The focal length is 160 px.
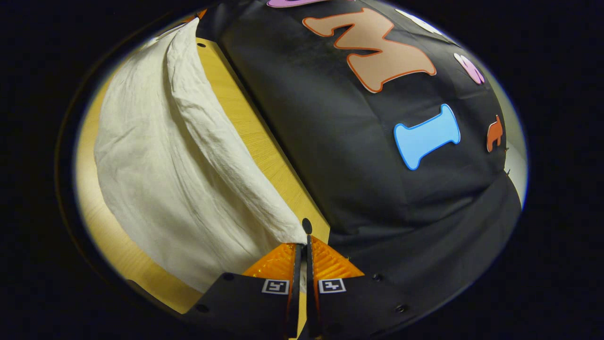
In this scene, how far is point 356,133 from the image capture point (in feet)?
1.242

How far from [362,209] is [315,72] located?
1.707ft

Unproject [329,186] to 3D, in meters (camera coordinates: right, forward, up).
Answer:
(0.085, 0.474, -0.047)

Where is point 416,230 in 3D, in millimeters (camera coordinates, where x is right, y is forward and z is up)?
(566, 545, -320)

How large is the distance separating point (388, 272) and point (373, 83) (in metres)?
0.813

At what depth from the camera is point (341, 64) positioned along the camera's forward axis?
29.2 cm

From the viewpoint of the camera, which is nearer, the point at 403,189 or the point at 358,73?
the point at 358,73

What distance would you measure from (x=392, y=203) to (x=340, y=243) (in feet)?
1.058

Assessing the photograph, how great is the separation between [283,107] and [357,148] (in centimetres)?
25.4

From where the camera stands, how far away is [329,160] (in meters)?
0.432

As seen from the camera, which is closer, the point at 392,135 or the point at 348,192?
the point at 392,135

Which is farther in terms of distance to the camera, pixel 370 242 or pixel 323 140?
pixel 370 242

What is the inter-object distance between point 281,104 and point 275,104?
0.064 feet

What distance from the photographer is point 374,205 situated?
0.482 m

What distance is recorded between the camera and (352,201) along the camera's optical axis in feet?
1.587

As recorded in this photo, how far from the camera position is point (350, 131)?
0.380 m

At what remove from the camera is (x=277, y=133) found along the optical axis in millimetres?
447

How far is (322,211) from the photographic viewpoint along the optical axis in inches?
21.49

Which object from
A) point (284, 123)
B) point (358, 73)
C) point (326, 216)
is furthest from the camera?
point (326, 216)

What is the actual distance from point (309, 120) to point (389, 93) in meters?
0.247

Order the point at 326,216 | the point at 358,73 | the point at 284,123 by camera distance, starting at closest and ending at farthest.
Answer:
the point at 358,73, the point at 284,123, the point at 326,216

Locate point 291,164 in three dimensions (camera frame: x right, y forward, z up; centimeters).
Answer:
(-3.5, 48.2, 3.3)

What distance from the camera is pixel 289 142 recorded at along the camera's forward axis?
1.461ft
